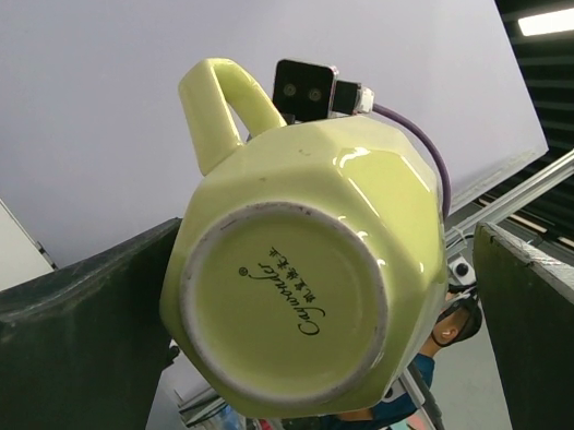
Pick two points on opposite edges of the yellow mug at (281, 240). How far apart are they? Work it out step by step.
Real size: about 6.3 cm
Edge pixels: (179, 232), (443, 255)
Size in the image = sqrt((443 - 179)^2 + (255 - 232)^2) = 265 px
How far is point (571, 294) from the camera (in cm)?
8.7
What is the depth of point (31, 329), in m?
0.07
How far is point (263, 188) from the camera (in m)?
0.10
